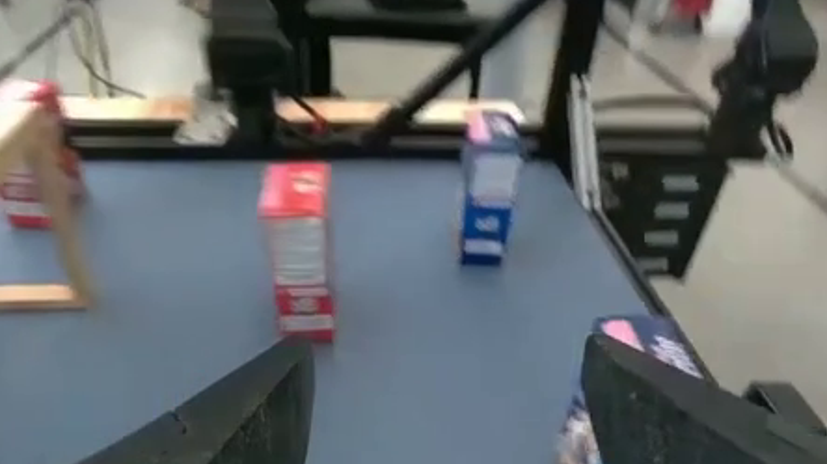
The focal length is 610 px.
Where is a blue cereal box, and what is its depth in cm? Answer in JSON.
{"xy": [492, 150], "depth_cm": 48.8}
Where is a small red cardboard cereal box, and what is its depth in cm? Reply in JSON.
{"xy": [28, 220], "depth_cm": 55.5}
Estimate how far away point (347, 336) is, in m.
0.472
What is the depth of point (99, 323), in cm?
46.7
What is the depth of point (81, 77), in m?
2.968
